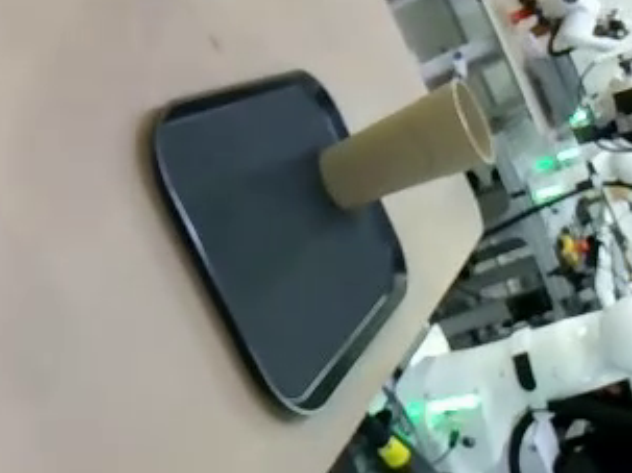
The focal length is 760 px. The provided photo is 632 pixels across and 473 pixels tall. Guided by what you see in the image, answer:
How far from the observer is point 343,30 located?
95.8 cm

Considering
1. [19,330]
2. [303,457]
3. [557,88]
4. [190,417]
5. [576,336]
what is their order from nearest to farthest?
[19,330] < [190,417] < [303,457] < [576,336] < [557,88]

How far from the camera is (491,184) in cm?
276.8

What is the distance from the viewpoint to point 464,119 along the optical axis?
0.67 m

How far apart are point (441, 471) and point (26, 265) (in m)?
0.77

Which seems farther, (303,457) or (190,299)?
(303,457)

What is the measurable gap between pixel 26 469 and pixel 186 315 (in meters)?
0.18

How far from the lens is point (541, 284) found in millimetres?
2840

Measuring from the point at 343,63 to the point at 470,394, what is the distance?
501mm

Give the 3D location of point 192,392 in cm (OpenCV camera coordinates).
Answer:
(-8.1, 10.2, 48.8)

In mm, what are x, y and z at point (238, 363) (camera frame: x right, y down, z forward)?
(-56, 91, 541)

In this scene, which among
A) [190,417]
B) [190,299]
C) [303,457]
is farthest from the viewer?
[303,457]

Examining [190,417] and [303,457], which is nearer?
[190,417]

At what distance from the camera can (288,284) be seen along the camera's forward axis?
0.63 m

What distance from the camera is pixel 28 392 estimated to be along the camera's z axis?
378mm

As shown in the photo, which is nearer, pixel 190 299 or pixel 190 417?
pixel 190 417

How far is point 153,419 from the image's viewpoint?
450 mm

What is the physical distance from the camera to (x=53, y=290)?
418mm

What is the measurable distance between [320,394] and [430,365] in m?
0.56

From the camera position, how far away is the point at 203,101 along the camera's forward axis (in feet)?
1.95

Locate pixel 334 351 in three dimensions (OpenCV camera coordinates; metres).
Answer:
(0.016, 0.100, 0.662)

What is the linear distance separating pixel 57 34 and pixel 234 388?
10.85 inches

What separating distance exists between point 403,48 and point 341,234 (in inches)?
20.19
